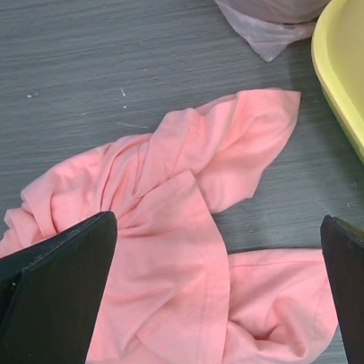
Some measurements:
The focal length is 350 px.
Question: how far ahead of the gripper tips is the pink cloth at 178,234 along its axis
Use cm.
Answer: about 9.2 cm

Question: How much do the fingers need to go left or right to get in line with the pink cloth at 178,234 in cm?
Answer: left by 4.0 cm

